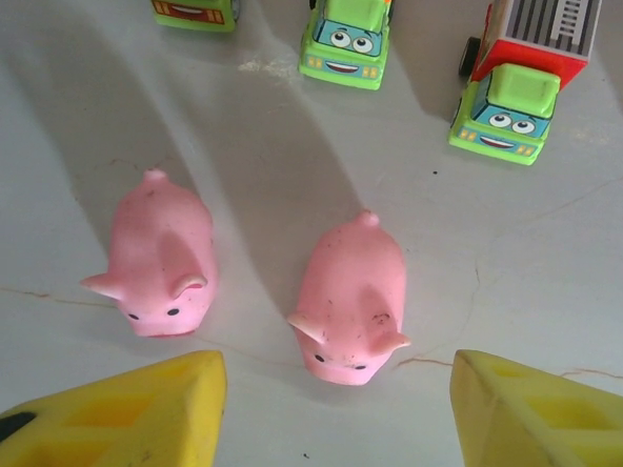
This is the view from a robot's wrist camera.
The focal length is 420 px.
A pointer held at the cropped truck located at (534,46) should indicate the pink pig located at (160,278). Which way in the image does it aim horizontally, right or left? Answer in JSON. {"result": "left"}
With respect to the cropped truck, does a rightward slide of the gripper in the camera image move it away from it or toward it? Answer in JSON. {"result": "toward it"}
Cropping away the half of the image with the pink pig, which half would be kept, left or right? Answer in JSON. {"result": "right"}
